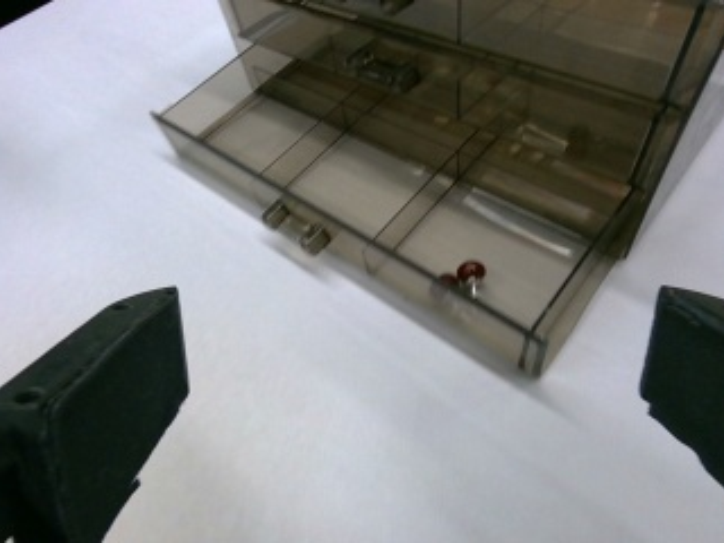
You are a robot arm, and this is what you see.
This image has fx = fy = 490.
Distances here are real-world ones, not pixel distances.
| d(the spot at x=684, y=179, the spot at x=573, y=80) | 9.8 centimeters |
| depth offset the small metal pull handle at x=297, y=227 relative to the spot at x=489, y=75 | 3.5 centimeters |
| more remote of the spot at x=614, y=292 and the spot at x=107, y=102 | the spot at x=107, y=102 |
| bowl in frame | no |
